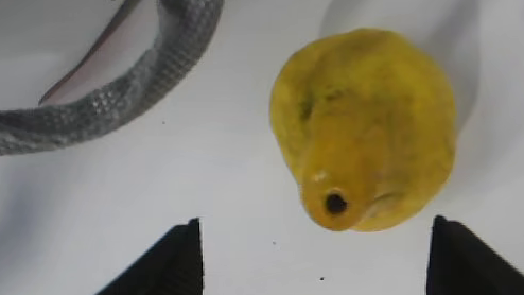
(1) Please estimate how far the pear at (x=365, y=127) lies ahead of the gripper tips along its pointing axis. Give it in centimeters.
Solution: Approx. 4.6 cm.
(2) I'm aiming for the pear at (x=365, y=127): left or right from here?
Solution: Right.
